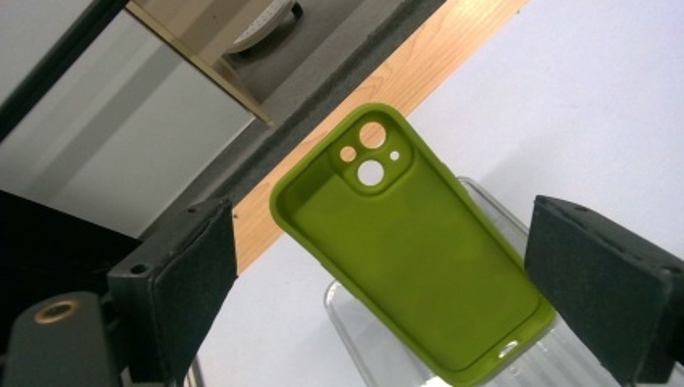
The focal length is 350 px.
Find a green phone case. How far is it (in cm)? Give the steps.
Position in the image: (397, 234)
Edges: (363, 301), (470, 200)
Size in pixels = √((470 − 363)² + (301 − 200)²) = 147 px
Actual size ≈ 7.3 cm
Depth = focal length × actual size / size in pixels = 350 × 7.3 / 147 = 17.4 cm
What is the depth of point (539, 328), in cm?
18.8
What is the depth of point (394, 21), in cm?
132.9
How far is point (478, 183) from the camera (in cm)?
24.8
